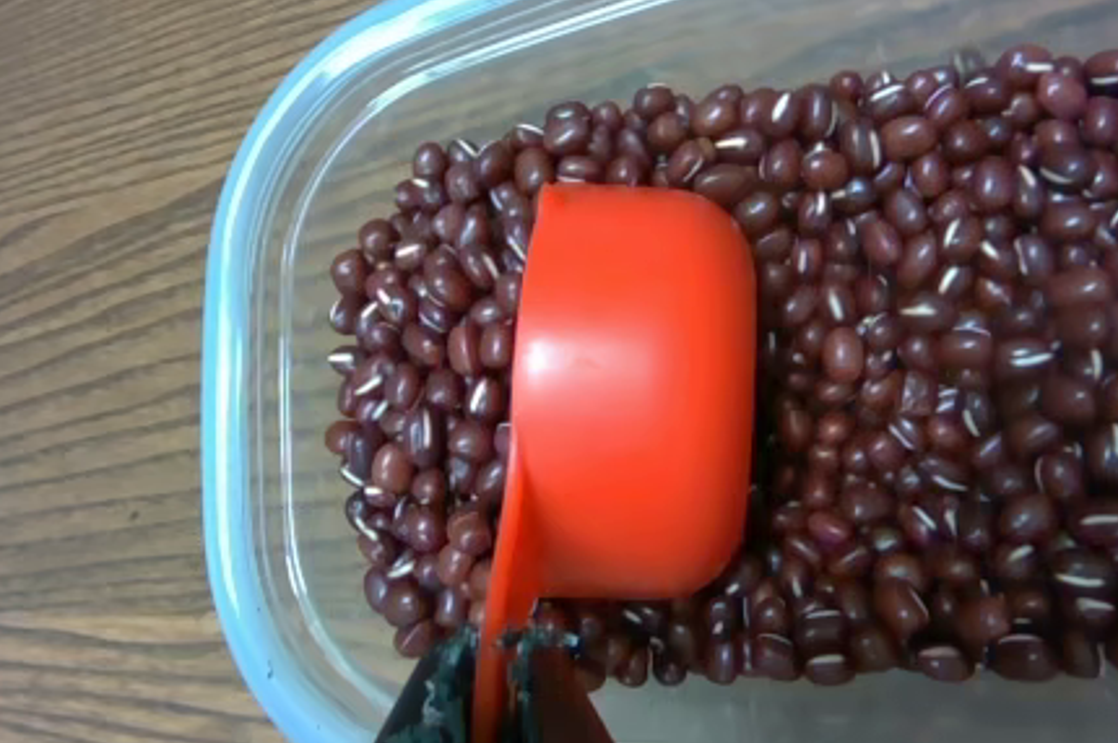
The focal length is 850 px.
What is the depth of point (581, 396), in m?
0.104
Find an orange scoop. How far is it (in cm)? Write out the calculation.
Location: (630, 458)
Endpoints: (509, 461), (744, 488)
Size in pixels = sqrt((744 - 509)**2 + (488 - 461)**2) = 237 px
Real size ~ 3.2 cm
Depth = focal length * real size / size in pixels = 850 * 3.2 / 237 = 11.5 cm
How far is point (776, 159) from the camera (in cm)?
13.1
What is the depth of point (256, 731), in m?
0.200
